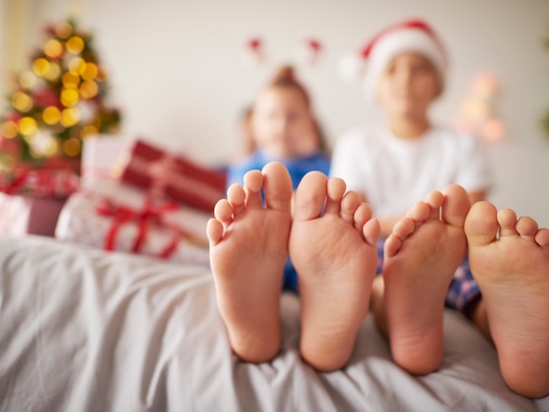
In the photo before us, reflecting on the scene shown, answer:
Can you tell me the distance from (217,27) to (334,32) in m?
0.70

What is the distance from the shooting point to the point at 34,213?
0.94 m

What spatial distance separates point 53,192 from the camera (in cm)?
99

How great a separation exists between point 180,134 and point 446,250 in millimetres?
2023

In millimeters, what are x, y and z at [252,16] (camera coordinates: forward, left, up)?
(2190, 127, 1111)

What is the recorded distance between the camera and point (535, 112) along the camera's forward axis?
1963mm

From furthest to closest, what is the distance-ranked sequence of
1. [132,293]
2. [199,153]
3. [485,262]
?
[199,153] → [132,293] → [485,262]

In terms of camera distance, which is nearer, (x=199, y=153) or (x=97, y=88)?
(x=97, y=88)

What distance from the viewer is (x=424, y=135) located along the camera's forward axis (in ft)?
3.30

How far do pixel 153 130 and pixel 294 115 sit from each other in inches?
53.4

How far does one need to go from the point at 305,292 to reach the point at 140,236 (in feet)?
1.65

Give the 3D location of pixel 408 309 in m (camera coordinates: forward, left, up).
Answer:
(0.51, -0.18, -0.14)

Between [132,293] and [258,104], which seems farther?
[258,104]

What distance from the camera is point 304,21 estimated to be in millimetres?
2138

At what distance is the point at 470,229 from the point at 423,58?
682mm

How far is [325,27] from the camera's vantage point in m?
2.12

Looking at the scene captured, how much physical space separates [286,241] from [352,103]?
1.75m

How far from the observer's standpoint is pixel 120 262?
65 centimetres

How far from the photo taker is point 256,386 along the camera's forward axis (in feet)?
1.59

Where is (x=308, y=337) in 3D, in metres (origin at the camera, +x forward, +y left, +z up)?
(0.53, -0.05, -0.19)

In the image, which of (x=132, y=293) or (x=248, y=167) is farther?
(x=248, y=167)

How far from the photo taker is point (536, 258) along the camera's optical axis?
45 cm

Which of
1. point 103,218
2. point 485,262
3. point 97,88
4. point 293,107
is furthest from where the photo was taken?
point 97,88
